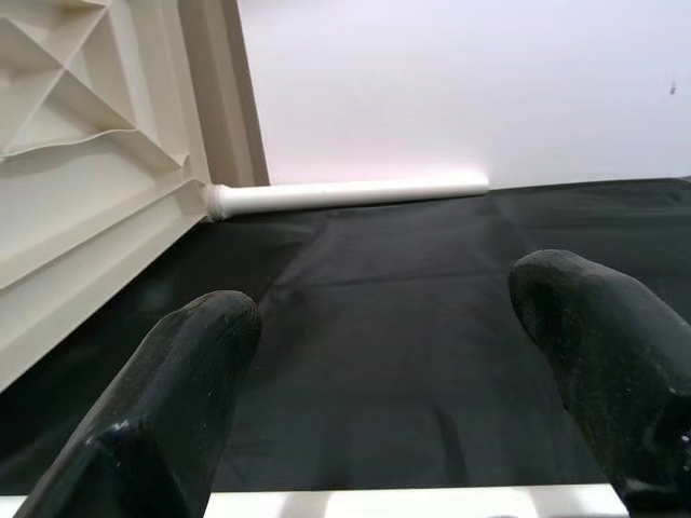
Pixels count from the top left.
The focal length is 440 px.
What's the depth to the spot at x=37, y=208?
276 millimeters
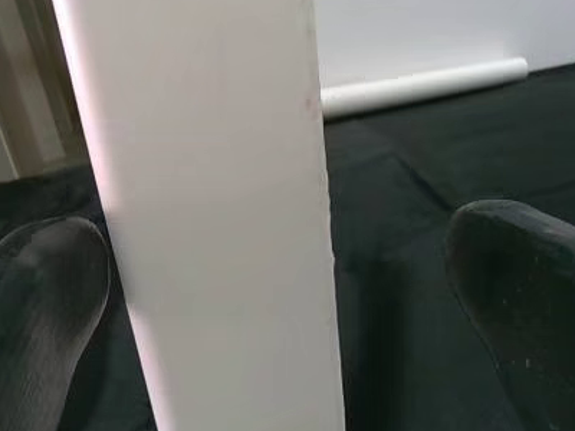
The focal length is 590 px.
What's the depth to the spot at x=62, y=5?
73 millimeters
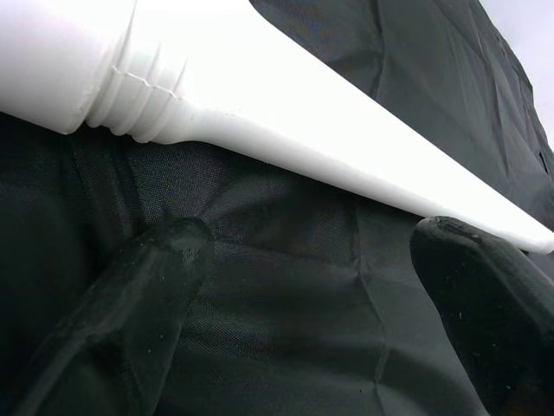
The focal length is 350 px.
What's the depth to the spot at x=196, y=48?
73 millimeters
